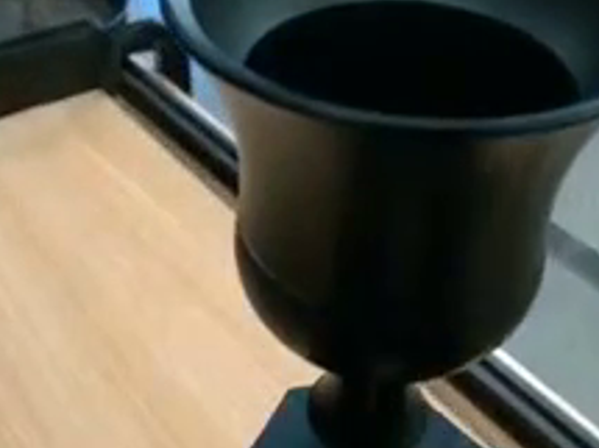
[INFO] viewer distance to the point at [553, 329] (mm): 1714
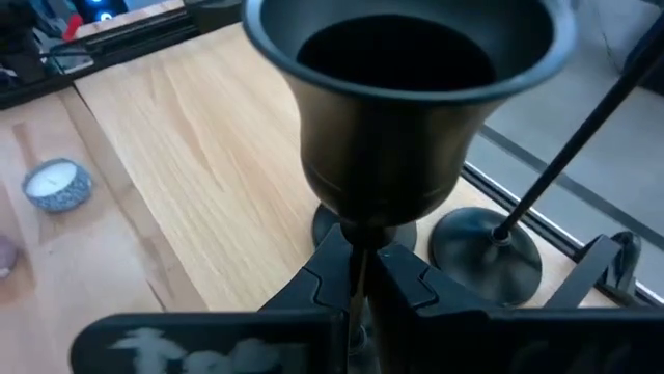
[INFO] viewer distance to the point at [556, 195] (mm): 1462
